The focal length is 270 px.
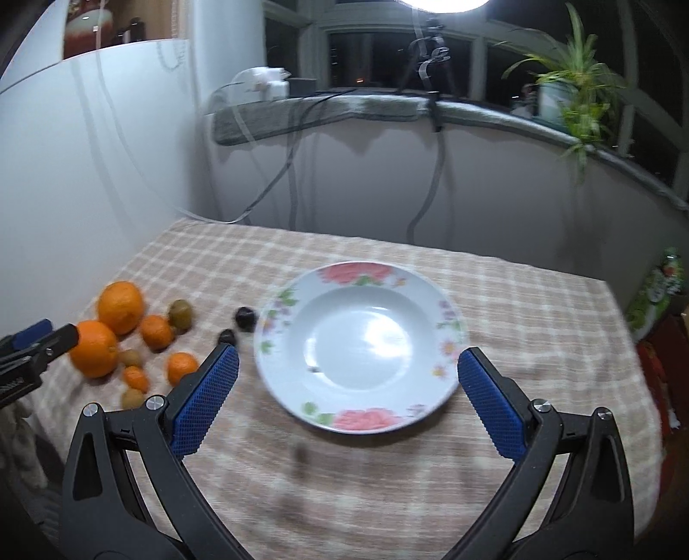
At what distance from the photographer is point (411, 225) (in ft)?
1.674

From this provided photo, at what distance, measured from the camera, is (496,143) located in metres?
0.361

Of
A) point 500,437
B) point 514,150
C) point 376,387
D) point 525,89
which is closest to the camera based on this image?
point 500,437

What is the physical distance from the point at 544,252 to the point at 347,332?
479mm

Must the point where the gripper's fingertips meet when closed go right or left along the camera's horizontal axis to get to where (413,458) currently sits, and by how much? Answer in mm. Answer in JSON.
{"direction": "right", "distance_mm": 48}

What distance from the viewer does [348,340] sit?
0.241m

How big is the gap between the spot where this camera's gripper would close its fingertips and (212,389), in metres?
0.069

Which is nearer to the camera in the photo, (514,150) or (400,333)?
(400,333)

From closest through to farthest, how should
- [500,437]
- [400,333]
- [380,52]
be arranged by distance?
[500,437] → [400,333] → [380,52]

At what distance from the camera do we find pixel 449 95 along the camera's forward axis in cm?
39.3

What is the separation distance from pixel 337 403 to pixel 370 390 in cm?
3.2

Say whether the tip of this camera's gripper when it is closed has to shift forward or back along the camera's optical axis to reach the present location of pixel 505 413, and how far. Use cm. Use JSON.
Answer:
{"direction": "back", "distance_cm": 6.5}

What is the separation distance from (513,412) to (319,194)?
0.510 metres

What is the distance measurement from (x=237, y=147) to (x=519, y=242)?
0.625m

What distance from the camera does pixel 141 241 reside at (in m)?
0.390

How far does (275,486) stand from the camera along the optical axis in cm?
13.8

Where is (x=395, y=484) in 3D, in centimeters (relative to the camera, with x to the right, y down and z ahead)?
(3.4, 14.9, 14.0)

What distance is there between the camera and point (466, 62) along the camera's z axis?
2.538 ft

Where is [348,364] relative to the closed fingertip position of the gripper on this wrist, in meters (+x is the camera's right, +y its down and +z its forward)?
(0.001, 0.044, 0.093)

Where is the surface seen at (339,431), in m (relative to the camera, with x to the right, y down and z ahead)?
(-0.004, 0.103, 0.150)

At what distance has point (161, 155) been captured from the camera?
15.34 inches

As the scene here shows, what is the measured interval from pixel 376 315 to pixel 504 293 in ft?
0.554

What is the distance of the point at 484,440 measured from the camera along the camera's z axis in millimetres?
159

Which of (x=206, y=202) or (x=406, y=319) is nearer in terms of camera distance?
(x=406, y=319)

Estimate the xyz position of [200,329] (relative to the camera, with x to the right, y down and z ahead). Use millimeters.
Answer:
(-160, 63, 256)

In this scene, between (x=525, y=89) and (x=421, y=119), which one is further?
(x=525, y=89)

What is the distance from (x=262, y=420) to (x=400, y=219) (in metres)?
0.431
